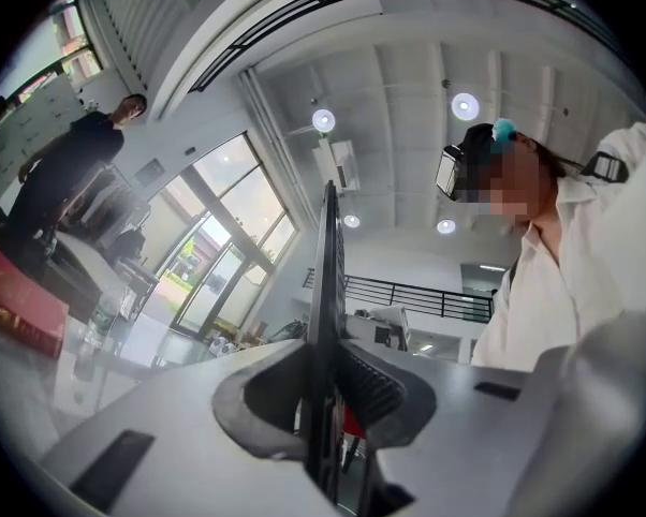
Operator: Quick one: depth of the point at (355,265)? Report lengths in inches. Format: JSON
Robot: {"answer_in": 224.3}
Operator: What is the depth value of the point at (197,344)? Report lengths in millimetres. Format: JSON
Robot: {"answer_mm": 2700}
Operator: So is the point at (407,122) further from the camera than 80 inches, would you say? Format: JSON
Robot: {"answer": true}
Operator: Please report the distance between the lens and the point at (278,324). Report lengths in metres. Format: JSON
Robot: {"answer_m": 4.790}
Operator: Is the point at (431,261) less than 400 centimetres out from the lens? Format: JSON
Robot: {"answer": false}
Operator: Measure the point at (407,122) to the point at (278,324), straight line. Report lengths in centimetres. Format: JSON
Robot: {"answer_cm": 691.2}
